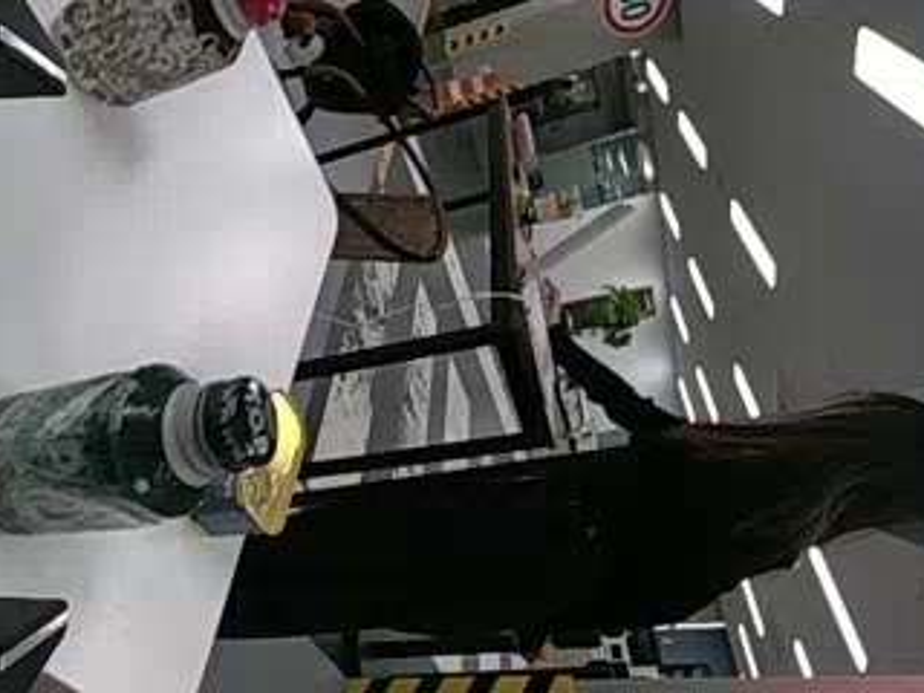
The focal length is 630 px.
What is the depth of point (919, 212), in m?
3.14
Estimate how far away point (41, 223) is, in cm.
33.0
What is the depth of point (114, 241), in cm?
38.1
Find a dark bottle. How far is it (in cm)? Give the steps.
Pixel: (99, 454)
Edge pixels: (103, 376), (135, 526)
Apparent size = sqrt((135 - 103)**2 + (526 - 376)**2) = 153 px
Real size ~ 6.3 cm
Depth = focal length * real size / apparent size = 630 * 6.3 / 153 = 25.9 cm
